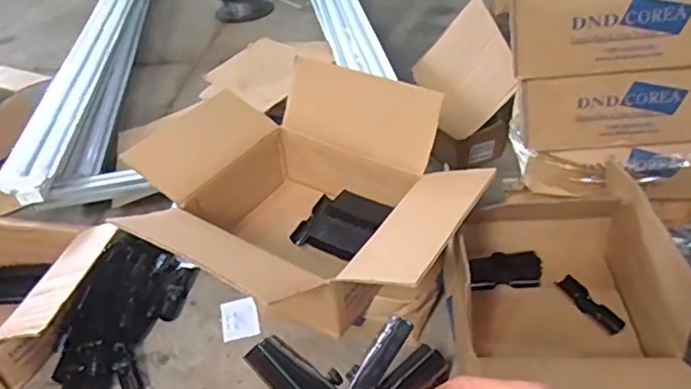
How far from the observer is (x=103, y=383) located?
0.995 m

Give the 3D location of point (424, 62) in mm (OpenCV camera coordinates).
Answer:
(205, -338, 1507)

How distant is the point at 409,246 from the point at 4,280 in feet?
3.056

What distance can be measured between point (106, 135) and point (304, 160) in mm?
661

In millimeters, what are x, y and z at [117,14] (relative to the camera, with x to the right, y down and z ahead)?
(-756, -594, 1935)

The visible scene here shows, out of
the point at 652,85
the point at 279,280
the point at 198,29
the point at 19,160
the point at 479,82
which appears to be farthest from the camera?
the point at 198,29

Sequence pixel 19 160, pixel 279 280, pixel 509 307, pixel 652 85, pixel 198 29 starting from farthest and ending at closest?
pixel 198 29
pixel 19 160
pixel 509 307
pixel 652 85
pixel 279 280

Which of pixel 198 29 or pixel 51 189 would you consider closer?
pixel 51 189

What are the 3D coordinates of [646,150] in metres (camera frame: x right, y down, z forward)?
(0.472, -0.069, 0.916)

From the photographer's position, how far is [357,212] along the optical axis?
1.064 meters

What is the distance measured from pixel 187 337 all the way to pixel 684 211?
900 millimetres

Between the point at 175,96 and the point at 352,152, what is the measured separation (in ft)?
3.281

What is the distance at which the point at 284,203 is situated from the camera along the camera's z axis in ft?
3.685

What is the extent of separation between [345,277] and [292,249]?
0.243 metres

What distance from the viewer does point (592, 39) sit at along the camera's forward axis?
2.677ft

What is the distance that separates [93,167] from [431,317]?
2.897 feet

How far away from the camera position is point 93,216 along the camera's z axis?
4.502ft

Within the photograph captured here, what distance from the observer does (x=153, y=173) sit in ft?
3.125

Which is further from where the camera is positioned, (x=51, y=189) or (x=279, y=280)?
(x=51, y=189)

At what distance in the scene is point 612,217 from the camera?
1.006 m

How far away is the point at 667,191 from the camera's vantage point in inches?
37.69

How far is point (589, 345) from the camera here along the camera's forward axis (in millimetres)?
932

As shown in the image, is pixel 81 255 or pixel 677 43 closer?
pixel 677 43
